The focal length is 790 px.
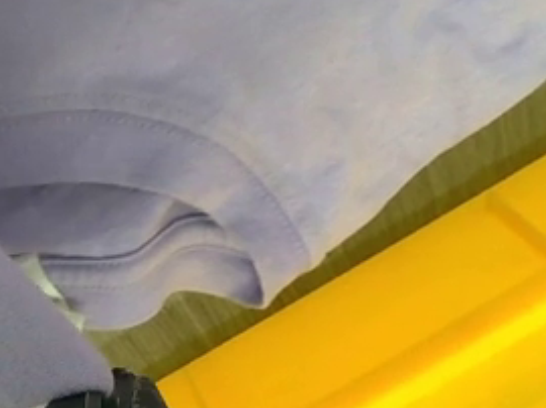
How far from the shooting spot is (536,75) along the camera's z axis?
0.273 meters

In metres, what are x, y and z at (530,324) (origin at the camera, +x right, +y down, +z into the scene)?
(0.077, 0.037, 0.256)

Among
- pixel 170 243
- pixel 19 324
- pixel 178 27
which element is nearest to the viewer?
pixel 19 324

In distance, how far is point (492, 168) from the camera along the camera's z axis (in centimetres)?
30.7

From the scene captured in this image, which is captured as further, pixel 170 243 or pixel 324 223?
pixel 324 223

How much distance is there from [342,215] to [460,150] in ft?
0.186

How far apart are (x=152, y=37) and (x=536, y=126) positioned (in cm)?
15.8

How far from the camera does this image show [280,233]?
0.825ft

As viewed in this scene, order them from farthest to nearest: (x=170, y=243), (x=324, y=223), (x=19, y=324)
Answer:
1. (x=324, y=223)
2. (x=170, y=243)
3. (x=19, y=324)

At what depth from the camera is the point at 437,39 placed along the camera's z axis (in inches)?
10.04

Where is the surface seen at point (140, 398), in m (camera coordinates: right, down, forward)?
(-0.020, 0.030, 0.119)

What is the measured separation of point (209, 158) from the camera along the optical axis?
9.02 inches

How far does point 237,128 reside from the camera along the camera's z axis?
0.232 m

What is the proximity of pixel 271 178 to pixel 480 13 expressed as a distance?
7.9 centimetres

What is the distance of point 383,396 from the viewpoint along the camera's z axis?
0.244 m

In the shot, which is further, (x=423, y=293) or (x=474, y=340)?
(x=423, y=293)

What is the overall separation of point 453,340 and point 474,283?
0.085ft

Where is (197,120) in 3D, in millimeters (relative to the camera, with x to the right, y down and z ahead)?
(-21, -23, 224)

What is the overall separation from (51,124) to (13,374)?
0.314 feet

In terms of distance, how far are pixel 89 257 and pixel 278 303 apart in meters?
0.095

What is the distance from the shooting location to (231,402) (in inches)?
10.26

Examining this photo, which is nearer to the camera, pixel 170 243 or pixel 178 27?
pixel 178 27

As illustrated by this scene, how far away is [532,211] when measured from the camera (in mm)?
289
